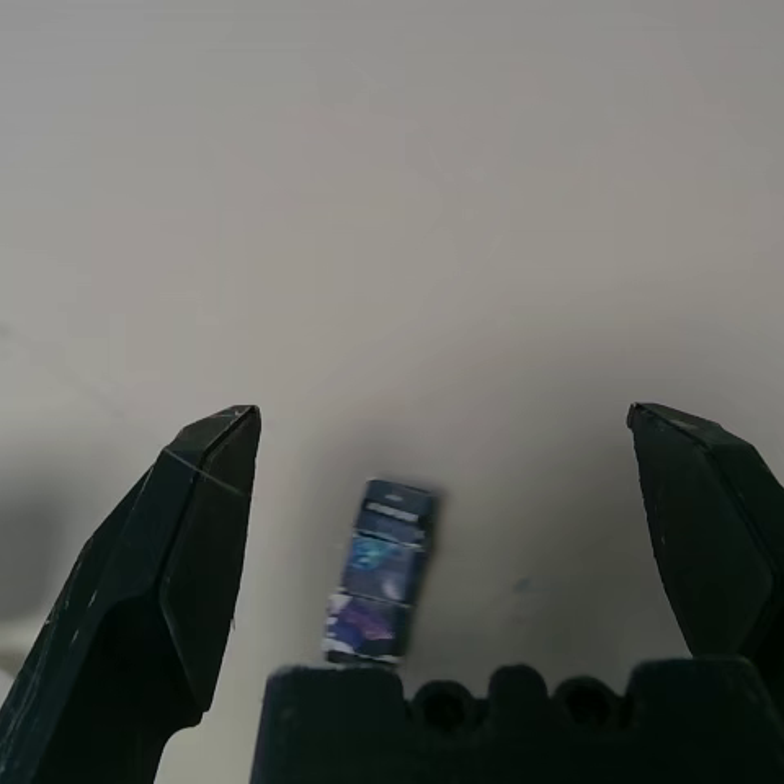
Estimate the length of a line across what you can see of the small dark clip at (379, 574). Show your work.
Physical span ≈ 1.8 cm
Endpoints: (343, 565), (420, 586)
Apparent span = √((420 − 343)² + (586 − 565)²) = 80 px
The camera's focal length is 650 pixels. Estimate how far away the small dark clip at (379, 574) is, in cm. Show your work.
Distance from the camera = focal length × physical span ÷ apparent span = 650 × 1.8 ÷ 80 = 14.6 cm
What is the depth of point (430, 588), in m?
0.152
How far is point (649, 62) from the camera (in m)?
0.207
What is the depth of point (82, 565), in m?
0.077
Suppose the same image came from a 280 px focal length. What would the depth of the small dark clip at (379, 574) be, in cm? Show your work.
Distance from the camera = focal length × physical span ÷ apparent span = 280 × 1.8 ÷ 80 = 6.3 cm
